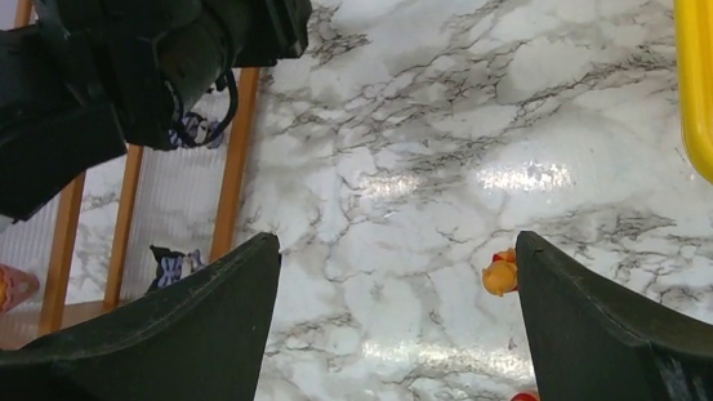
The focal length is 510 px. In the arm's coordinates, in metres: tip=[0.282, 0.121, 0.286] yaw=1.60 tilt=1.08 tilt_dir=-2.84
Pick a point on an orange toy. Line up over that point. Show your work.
Orange toy: at (499, 277)
Going straight down, the gripper lands at: (570, 245)
Error right in the image ≈ -0.044 m
Error up in the image ≈ -0.023 m
Image right, in the arm's axes = (cos(yaw), sin(yaw)) = (cos(1.60), sin(1.60)) = (-0.029, 1.000)
Image up, in the arm's axes = (-sin(yaw), cos(yaw)) = (-1.000, -0.029)
Move = error right · image right + error up · image up = -0.044 · (-0.029, 1.000) + (-0.023) · (-1.000, -0.029) = (0.024, -0.043) m
Target = tip + move = (0.282, 0.121) + (0.024, -0.043) = (0.306, 0.078) m
Distance to move = √(0.024² + (-0.043)²) = 0.049 m
Lined up to begin with (within 0.02 m)? 0.049 ≥ 0.02, so no
